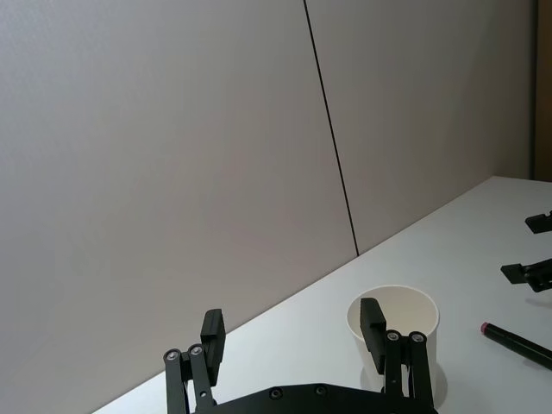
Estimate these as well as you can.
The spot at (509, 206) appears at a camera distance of 67 cm.
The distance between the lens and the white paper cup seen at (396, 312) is 36 cm.
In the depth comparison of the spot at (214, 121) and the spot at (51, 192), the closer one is the spot at (51, 192).
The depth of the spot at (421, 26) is 59 cm.
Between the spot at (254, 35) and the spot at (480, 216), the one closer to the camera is the spot at (254, 35).
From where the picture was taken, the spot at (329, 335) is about 47 cm away.
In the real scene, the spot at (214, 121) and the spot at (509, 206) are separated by 60 cm, point to point.
